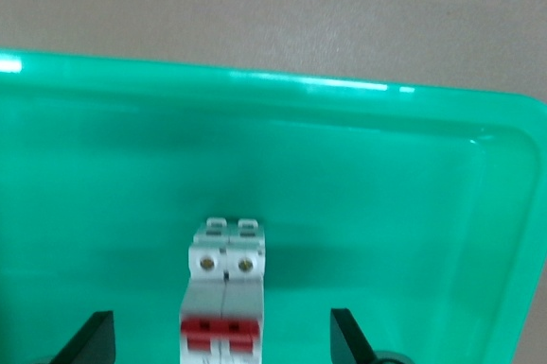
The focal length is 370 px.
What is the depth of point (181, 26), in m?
0.180
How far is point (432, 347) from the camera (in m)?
0.222
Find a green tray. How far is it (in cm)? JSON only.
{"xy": [398, 196], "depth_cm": 20.0}
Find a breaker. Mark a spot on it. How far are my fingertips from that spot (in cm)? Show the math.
Where the fingertips would meet: pixel (222, 316), depth ~ 16.4 cm
Breaker: pixel (221, 306), depth ~ 15.9 cm
Forward = object depth - fingertip depth = 15.9 - 16.4 = -0.5 cm
Right of the fingertips ~ 0.0 cm
Down from the fingertips ~ -0.6 cm
Distance = sqrt(forward**2 + right**2 + down**2) = sqrt((-0.5)**2 + 0.0**2 + (-0.6)**2) = 0.8 cm
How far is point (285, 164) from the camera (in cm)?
19.8
